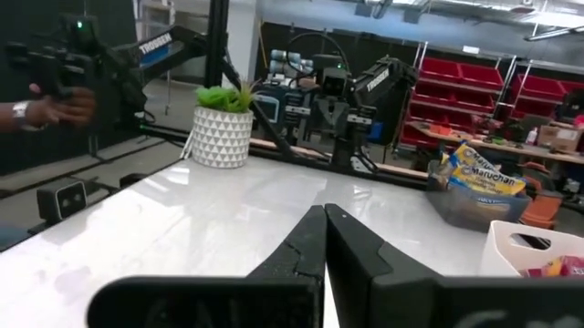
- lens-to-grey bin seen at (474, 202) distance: 21.1 inches
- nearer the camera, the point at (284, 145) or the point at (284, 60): the point at (284, 145)
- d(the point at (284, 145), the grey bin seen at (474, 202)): 17.1 inches
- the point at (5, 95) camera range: 77.4 inches
